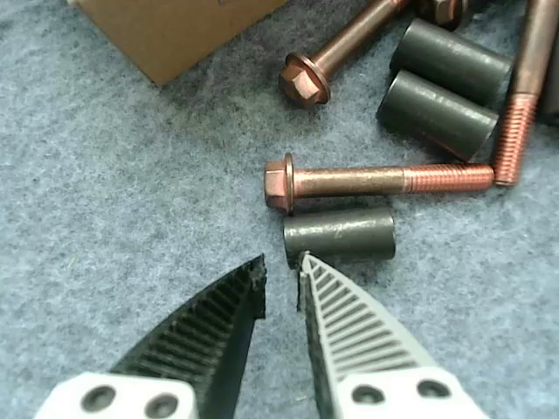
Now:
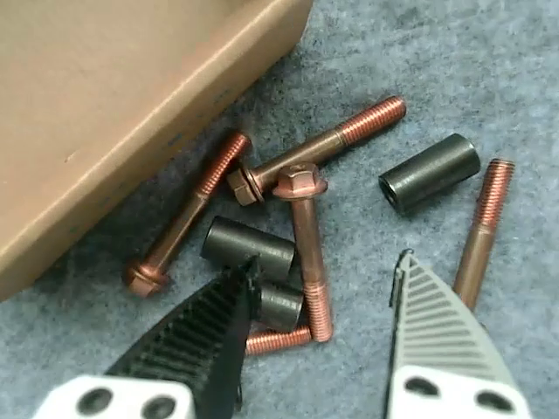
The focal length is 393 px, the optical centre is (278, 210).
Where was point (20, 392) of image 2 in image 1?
[117, 218]
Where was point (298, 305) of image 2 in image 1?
[492, 121]
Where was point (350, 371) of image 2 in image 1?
[535, 242]
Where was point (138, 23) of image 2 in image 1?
out of view
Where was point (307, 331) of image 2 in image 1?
[488, 171]
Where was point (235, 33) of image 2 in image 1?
out of view
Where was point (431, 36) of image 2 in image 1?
out of view
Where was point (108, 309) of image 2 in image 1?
[241, 129]
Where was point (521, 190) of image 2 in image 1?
out of view
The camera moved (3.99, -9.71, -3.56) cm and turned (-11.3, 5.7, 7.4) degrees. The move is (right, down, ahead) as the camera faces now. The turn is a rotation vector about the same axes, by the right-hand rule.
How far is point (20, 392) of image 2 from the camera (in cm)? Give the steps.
Match in image 1: (117, 218)
Lens distortion: small
Without the rotation = (117, 218) rotated by (11.3, -5.7, -7.4) degrees = (65, 163)
Disparity in y = 163 − 392 = -229 px
Pixels from centre = 163 − 210 = -47 px
Depth = (focal length × move down − pixels from centre × move ahead) ÷ disparity = (393 × (-9.71) − (-47) × (-3.56)) ÷ (-229) = (-3816.03 − 167.32) ÷ (-229) = -3983.35 ÷ (-229) = 17.4 cm
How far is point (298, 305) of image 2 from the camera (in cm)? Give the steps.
Match in image 1: (492, 121)
Lens distortion: small
Without the rotation = (492, 121) rotated by (11.3, -5.7, -7.4) degrees = (439, 15)
Disparity in y = 15 − 305 = -290 px
Pixels from centre = 15 − 210 = -195 px
Depth = (focal length × move down − pixels from centre × move ahead) ÷ disparity = (393 × (-9.71) − (-195) × (-3.56)) ÷ (-290) = (-3816.03 − 694.2) ÷ (-290) = -4510.23 ÷ (-290) = 15.6 cm
